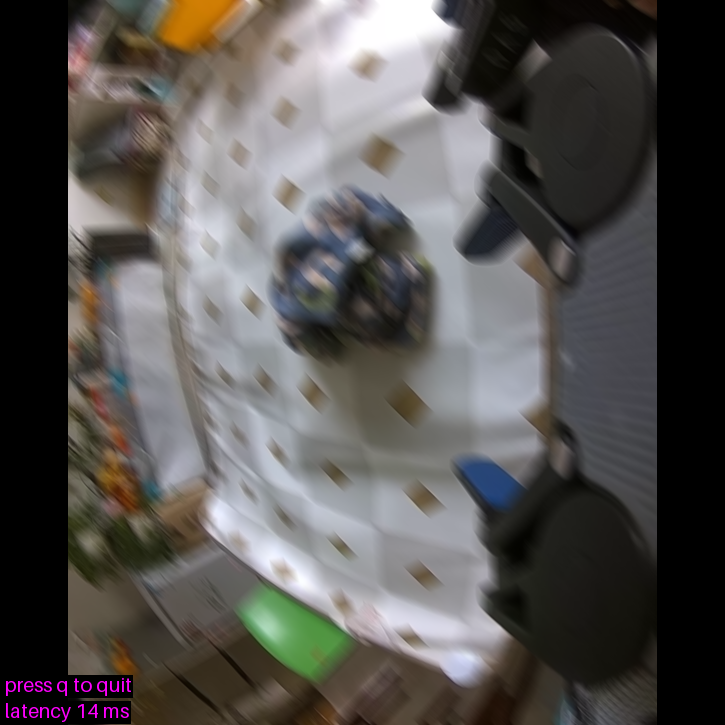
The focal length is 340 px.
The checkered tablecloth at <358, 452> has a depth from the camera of 0.553 m.
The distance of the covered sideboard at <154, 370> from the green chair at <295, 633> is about 1.428 m.
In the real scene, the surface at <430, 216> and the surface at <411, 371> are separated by 0.201 m, point to point.
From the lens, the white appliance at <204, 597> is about 1.362 m away.
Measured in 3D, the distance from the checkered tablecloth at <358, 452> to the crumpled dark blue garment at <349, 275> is 0.300 m.
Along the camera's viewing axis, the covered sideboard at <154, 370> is 1.457 m out.
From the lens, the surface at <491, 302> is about 0.366 m away.
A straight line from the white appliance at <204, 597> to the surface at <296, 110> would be 2.174 m long.
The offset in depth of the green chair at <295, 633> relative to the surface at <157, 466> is -0.829 m.
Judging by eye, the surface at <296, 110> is 0.466 m from the camera.
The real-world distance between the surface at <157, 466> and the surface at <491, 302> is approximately 1.782 m.
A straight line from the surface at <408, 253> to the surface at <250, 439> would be 0.644 m long.
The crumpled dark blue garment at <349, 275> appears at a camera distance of 0.398 m.
